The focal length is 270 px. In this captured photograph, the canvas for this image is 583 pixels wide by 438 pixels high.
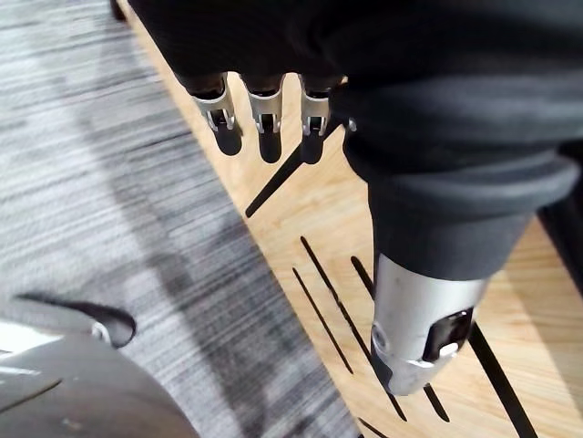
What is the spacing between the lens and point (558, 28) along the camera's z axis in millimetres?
37

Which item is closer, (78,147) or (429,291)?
(429,291)

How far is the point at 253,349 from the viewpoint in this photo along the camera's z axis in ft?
1.93

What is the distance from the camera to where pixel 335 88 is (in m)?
0.07

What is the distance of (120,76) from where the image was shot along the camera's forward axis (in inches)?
24.25

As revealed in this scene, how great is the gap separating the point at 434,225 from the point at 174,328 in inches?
22.94

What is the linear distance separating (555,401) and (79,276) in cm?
66.6

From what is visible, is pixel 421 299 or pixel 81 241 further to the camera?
pixel 81 241

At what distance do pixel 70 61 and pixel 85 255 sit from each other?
42.2cm

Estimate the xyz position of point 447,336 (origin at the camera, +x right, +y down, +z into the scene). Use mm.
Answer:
(44, 32, 82)

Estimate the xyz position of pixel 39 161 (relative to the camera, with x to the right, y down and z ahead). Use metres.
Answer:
(-0.495, -0.126, 0.523)

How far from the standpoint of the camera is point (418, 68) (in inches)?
1.86

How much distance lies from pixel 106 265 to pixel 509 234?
0.62m

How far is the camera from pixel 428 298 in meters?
0.08

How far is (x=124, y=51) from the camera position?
2.072 feet

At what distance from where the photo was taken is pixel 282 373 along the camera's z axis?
60.1cm

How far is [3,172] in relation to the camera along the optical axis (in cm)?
49.6

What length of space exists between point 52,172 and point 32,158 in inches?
1.66

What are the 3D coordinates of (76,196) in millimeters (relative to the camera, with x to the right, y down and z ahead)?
(-430, -60, 532)

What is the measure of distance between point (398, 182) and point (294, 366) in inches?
25.18

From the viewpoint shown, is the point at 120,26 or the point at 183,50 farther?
the point at 120,26
